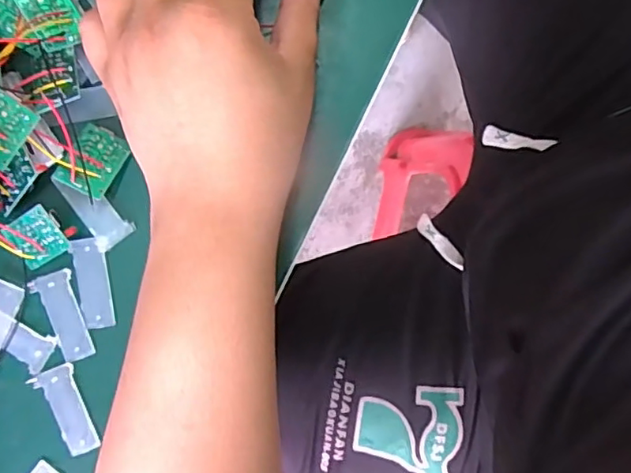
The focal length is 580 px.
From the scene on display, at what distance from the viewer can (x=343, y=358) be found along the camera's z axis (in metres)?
0.45

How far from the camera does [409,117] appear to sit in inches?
39.81

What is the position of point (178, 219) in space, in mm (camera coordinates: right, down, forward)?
(-60, -8, 249)

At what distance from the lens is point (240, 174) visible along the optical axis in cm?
24.0

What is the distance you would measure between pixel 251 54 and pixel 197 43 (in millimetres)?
22

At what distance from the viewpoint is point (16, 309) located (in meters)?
0.30

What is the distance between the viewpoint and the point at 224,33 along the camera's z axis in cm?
22.3

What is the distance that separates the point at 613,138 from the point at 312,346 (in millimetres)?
255

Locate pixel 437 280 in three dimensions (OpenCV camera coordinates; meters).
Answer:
(0.097, 0.035, 0.469)

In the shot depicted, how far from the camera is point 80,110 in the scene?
289 mm

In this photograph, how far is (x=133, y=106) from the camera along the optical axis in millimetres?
253

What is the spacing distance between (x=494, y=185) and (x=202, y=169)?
27.2 cm

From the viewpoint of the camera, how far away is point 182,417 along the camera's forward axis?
239 mm

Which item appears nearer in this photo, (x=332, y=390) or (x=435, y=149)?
(x=332, y=390)

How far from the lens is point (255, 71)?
0.23m

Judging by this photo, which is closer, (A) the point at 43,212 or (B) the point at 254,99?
(B) the point at 254,99

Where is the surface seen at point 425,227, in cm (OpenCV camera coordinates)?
(9.2, -0.8, 49.5)

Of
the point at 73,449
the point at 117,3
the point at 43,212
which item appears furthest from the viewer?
the point at 73,449

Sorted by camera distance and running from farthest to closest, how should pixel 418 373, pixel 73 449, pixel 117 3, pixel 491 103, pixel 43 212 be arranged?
pixel 491 103 > pixel 418 373 > pixel 73 449 > pixel 43 212 > pixel 117 3

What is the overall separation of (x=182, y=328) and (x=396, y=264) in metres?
0.28

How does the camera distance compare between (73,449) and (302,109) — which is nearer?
(302,109)

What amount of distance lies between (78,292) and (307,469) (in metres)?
0.25

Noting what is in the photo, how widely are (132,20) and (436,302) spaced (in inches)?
12.44
